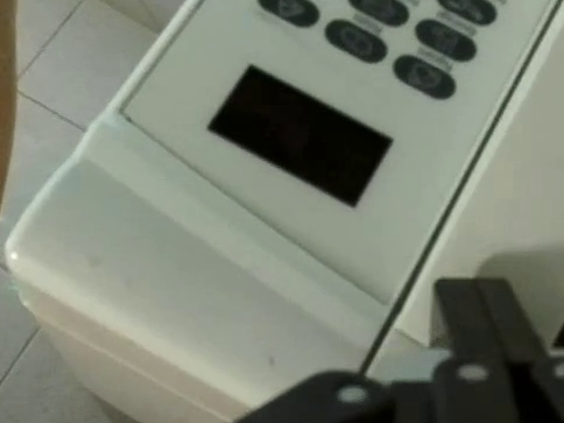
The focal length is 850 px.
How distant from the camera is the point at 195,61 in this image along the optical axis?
192 millimetres

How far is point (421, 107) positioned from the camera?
0.191 metres

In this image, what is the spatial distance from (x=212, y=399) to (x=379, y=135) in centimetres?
6.7

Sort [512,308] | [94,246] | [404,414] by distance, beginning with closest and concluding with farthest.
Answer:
[404,414], [512,308], [94,246]

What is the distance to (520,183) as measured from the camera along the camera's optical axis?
0.585ft

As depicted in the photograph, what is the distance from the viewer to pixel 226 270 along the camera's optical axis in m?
0.173

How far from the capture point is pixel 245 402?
0.167 m

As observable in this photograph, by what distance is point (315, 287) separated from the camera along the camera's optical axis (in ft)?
0.568

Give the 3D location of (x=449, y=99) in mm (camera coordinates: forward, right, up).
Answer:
(192, 38, 25)

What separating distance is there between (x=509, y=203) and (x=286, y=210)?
47mm

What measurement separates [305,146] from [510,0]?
0.211 feet

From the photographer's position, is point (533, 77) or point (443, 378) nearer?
point (443, 378)

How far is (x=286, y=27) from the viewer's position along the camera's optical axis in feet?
0.646

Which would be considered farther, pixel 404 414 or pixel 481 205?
pixel 481 205

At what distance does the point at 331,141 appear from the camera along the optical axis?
0.186 meters

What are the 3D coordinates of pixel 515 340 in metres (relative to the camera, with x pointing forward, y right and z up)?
(0.137, 0.038, -0.021)

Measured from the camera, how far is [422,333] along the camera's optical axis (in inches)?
6.67

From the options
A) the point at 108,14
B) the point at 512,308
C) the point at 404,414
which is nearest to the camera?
the point at 404,414

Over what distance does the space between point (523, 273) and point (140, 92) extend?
3.55 inches

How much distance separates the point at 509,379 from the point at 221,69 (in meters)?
0.099

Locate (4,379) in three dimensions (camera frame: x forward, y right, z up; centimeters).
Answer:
(52.0, -16.8, -10.2)

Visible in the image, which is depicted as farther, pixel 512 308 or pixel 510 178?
pixel 510 178

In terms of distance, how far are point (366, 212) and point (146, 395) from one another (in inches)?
3.02
